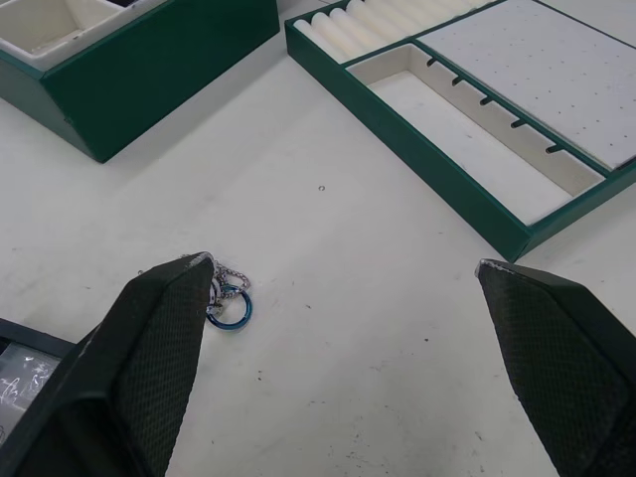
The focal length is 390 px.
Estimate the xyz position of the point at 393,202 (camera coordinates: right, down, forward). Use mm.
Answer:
(39, -18, 201)

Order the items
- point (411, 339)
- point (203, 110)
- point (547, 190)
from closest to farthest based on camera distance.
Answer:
point (411, 339) → point (547, 190) → point (203, 110)

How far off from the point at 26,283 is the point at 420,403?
18.6cm

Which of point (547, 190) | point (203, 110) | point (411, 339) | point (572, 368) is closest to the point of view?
point (572, 368)

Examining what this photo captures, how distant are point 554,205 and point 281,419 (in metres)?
0.164

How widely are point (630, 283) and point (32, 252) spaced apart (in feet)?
0.925

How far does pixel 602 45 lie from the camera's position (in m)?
0.237

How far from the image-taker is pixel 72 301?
0.176 m

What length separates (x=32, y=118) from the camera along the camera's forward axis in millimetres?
252

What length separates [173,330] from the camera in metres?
0.075

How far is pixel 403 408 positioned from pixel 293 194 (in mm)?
115

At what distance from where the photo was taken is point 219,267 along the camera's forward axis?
180 millimetres

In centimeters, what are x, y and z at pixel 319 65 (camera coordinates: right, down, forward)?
(0.1, -11.1, 24.9)

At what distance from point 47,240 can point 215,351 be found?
11.2 centimetres

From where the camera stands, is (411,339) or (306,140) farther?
(306,140)

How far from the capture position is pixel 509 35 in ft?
0.804

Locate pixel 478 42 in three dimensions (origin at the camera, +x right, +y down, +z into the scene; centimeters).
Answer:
(10.1, -12.3, 24.1)

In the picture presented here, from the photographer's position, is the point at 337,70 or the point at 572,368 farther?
the point at 337,70

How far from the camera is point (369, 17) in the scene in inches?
10.26

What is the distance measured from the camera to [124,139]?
9.04 inches

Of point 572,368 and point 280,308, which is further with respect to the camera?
point 280,308

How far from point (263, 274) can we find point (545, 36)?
23.2 centimetres

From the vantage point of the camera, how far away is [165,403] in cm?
7.1
